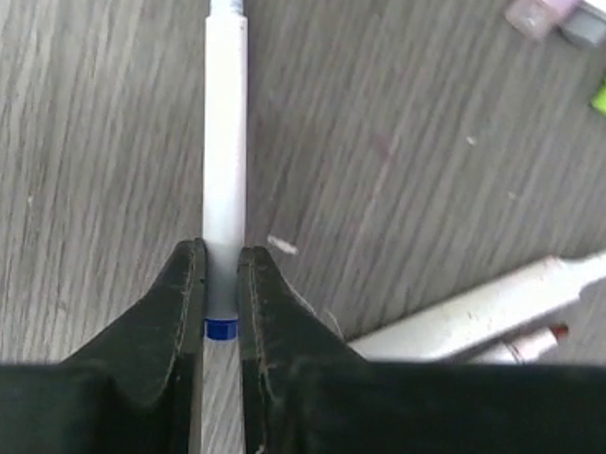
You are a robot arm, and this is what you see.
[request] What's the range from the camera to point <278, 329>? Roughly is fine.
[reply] 9 cm
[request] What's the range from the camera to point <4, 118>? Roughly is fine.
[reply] 15 cm
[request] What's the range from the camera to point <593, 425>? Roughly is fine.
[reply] 3 cm
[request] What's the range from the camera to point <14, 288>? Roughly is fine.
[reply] 16 cm
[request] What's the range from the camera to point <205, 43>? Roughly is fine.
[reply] 14 cm
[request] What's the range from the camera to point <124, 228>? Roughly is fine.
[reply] 16 cm
